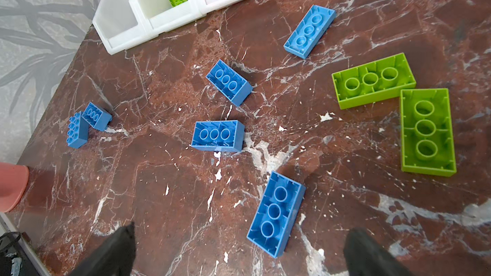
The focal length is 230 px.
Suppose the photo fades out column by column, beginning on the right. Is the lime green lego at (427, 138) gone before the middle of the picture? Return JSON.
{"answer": "yes"}
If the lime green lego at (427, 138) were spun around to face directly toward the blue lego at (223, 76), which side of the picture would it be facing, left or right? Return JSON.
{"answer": "left"}
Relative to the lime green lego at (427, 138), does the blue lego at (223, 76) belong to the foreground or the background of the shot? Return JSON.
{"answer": "the background"}
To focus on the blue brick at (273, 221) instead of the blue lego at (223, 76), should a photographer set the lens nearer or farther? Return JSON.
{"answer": "nearer"}
